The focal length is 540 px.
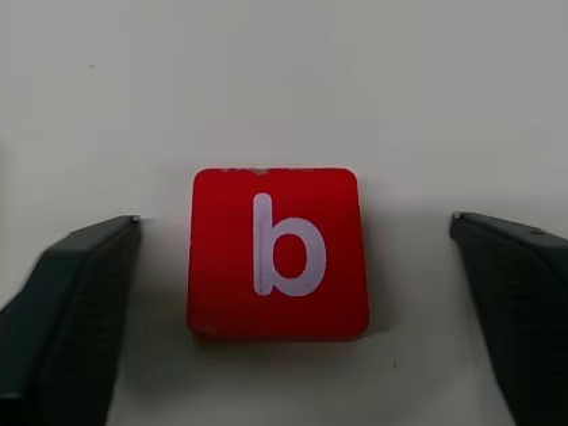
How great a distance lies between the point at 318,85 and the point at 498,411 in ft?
0.24

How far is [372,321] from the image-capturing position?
0.10 metres

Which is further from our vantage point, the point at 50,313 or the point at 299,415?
the point at 299,415

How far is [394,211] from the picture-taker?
0.364 feet

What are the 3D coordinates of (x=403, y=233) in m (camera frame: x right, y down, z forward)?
(0.024, 0.004, 0.109)

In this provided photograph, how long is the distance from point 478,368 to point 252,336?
42mm

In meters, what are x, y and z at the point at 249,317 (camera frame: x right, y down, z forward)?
(-0.006, 0.018, 0.091)

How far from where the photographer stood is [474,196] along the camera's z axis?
0.369 feet

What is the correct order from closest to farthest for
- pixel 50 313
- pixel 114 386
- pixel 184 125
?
pixel 50 313, pixel 114 386, pixel 184 125

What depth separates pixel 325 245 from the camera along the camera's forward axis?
0.10 metres

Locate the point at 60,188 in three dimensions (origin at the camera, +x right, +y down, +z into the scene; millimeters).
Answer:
(-46, -5, 107)

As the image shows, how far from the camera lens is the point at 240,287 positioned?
0.09 m

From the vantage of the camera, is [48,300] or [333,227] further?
[333,227]

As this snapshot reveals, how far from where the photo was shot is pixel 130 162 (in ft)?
0.36

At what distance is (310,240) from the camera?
0.10 m

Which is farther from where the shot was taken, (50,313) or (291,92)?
(291,92)

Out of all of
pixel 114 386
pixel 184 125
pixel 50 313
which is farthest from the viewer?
pixel 184 125

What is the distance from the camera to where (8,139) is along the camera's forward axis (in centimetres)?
11.0

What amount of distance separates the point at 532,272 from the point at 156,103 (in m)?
0.08

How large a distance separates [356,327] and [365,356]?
11 millimetres

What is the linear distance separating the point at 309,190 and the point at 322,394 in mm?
37

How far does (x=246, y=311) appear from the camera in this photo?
0.09 meters
